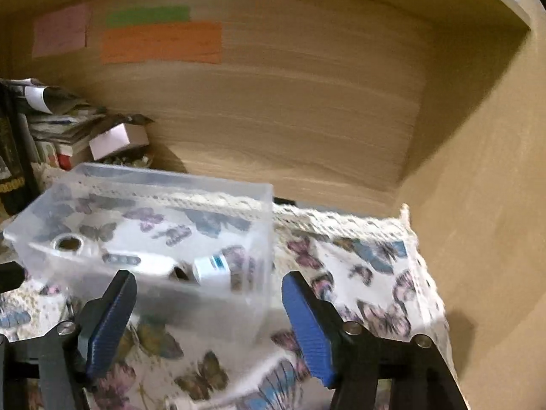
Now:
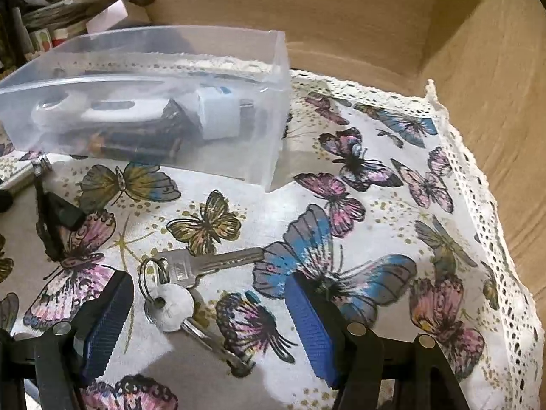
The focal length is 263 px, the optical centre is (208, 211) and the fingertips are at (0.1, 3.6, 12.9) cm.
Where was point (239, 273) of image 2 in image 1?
out of view
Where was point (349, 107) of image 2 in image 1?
[327, 244]
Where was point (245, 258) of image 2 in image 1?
[230, 402]
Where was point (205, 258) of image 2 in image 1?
[203, 404]
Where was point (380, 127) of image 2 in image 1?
[352, 262]
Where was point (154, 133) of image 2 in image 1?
[160, 295]
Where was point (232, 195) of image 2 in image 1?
[222, 354]
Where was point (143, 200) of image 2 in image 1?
[155, 355]
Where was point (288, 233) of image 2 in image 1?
[262, 384]
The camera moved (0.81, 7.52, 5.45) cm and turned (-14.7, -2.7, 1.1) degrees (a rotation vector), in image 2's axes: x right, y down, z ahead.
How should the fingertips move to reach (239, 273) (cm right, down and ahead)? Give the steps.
Match in image 1: out of view, so can't triangulate
Estimated depth ≈ 13.2 cm
Right of the camera = (x − centre x) × depth / focal length = (239 − 208) × 13.2 / 263 = 1.6 cm
Down from the camera = (y − centre y) × depth / focal length = (273 − 211) × 13.2 / 263 = 3.1 cm
From the fingertips = (right, down, depth) − fingertips = (1.6, 3.1, 13.2) − (0.1, 3.6, 12.9) = (1.5, -0.5, 0.3) cm
Between the fingers? yes
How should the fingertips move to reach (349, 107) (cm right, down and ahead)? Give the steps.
Match in image 1: (327, 244)
Lens distortion: too large to triangulate
Estimated depth ≈ 24.4 cm
Right of the camera ≈ 15.5 cm
Down from the camera ≈ -11.5 cm
From the fingertips = (right, down, depth) − fingertips = (15.5, -11.5, 24.4) − (0.1, 3.6, 12.9) = (15.4, -15.1, 11.5) cm
Between the fingers? no
